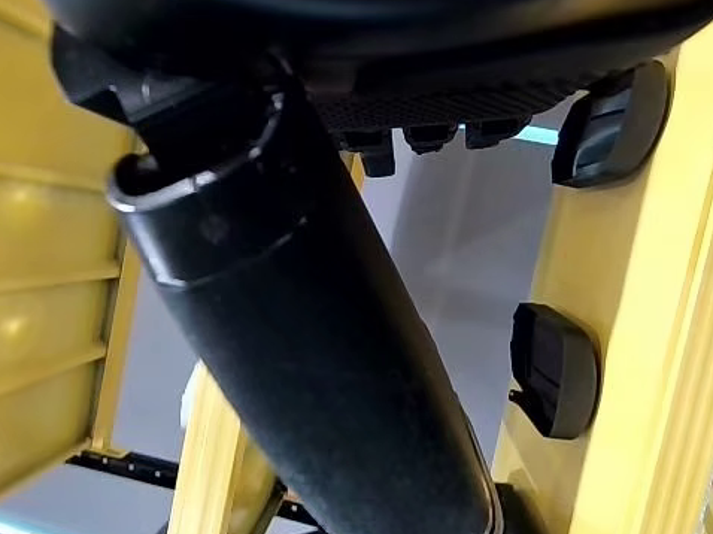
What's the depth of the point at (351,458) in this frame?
I'd estimate 7.9cm.

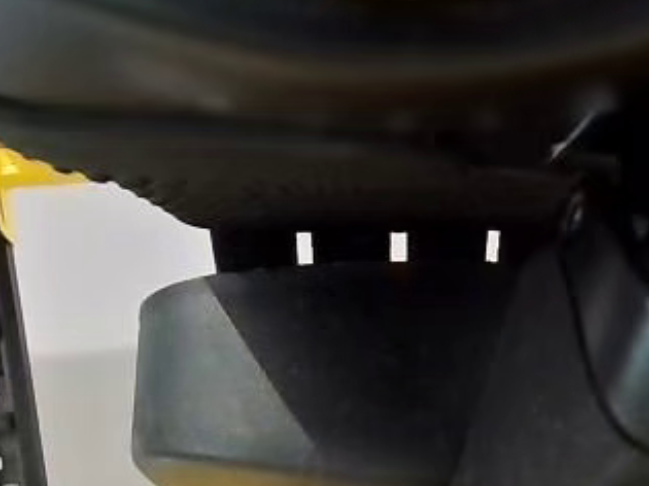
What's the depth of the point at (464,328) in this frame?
I'd estimate 8.4cm.

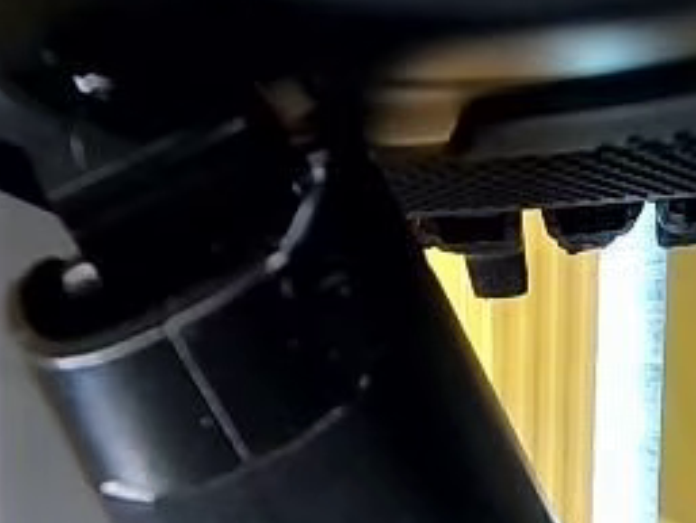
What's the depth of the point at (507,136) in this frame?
I'd estimate 6.7cm.

